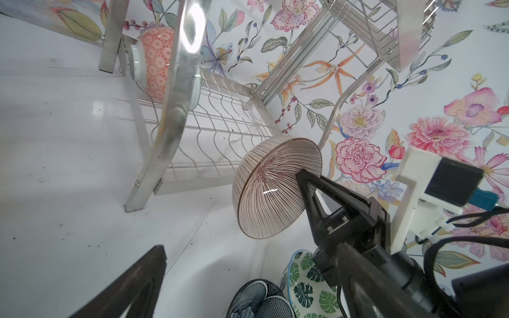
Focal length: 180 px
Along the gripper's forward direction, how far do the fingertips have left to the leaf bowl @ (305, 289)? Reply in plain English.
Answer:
Along the gripper's pointing direction, the leaf bowl @ (305, 289) lies ahead of the fingertips by 120 millimeters.
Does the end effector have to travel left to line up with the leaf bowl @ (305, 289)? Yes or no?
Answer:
No
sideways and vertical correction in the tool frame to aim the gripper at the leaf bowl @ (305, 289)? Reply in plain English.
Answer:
The sideways and vertical offset from the gripper's axis to the leaf bowl @ (305, 289) is 97 millimeters right and 252 millimeters down.
